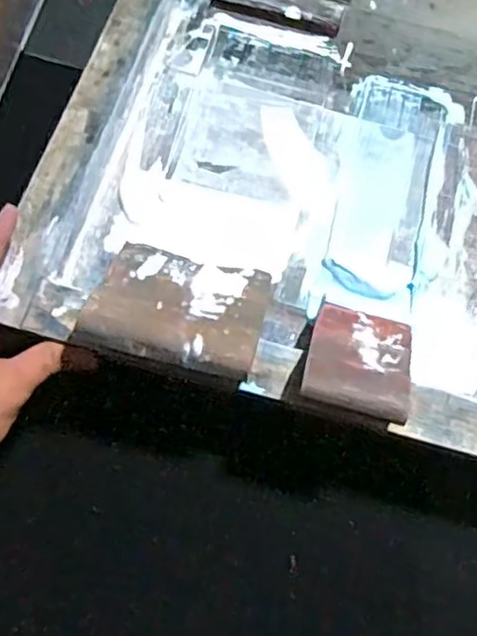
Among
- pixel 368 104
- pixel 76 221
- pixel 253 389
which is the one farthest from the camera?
pixel 368 104

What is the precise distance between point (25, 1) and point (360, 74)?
1.018 ft

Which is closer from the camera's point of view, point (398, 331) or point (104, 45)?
point (398, 331)

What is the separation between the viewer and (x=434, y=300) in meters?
0.466

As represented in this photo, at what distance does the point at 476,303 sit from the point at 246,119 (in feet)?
0.756

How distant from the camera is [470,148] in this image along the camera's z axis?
49.9 cm

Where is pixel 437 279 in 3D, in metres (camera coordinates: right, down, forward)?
(0.148, -0.029, 0.470)

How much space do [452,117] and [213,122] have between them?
19.5 cm

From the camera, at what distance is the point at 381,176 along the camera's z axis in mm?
496

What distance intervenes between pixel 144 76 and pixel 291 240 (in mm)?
182

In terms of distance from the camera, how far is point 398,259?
475 millimetres

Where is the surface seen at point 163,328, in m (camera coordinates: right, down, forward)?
(-0.044, 0.005, 0.396)

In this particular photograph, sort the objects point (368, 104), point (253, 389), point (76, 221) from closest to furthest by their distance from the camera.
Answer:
point (253, 389)
point (76, 221)
point (368, 104)

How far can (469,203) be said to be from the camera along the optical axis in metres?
0.487

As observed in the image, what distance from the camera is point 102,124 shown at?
18.57 inches

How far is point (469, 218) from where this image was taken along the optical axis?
0.484 m

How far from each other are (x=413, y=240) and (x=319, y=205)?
0.076 metres

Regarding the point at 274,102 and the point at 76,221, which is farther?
the point at 274,102

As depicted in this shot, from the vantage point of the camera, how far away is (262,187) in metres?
0.494

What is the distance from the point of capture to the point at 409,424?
0.413 meters

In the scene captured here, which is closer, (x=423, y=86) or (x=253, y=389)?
(x=253, y=389)

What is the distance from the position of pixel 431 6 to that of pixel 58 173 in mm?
349

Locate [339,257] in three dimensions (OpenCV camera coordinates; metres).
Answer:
(0.075, -0.045, 0.475)
